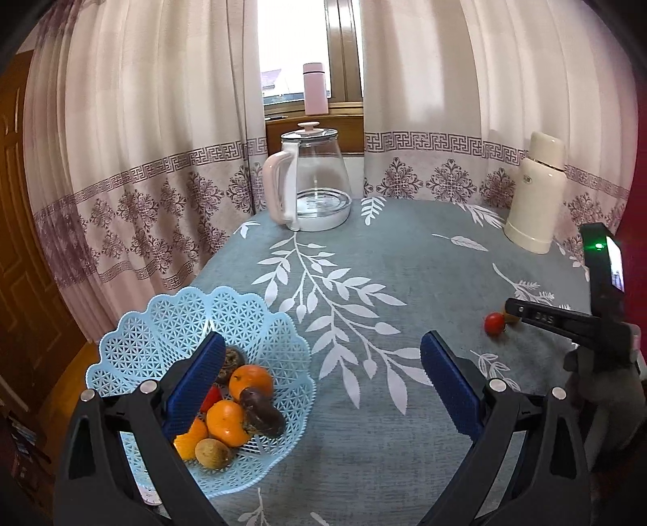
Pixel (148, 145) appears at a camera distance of 55.7 centimeters.
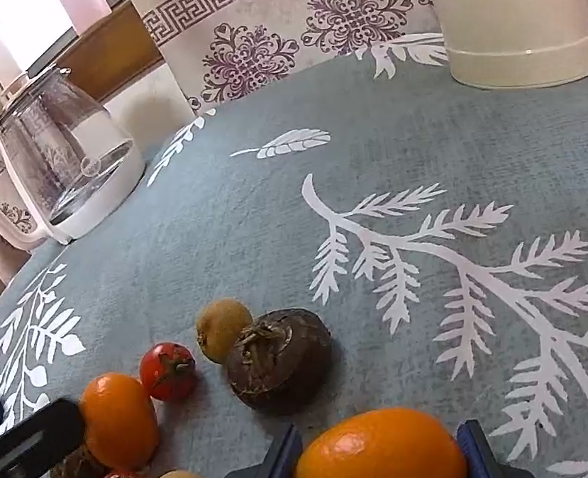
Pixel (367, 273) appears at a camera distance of 18.3 centimeters.
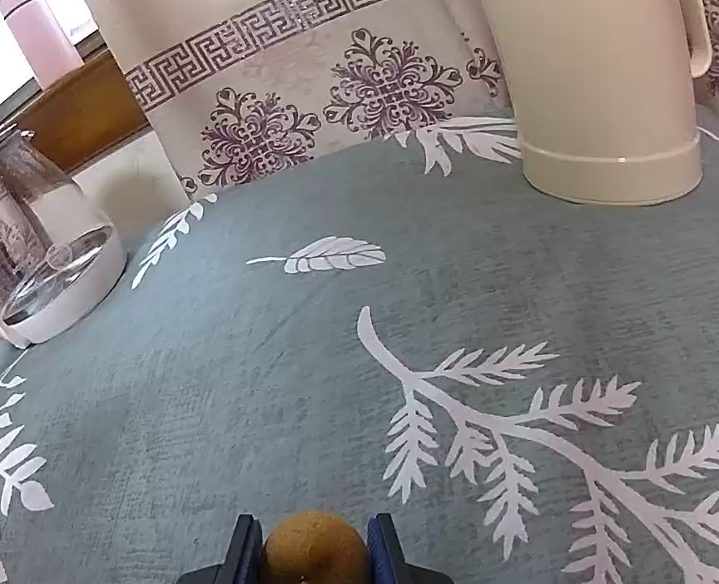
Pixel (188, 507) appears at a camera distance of 18.4 centimeters.
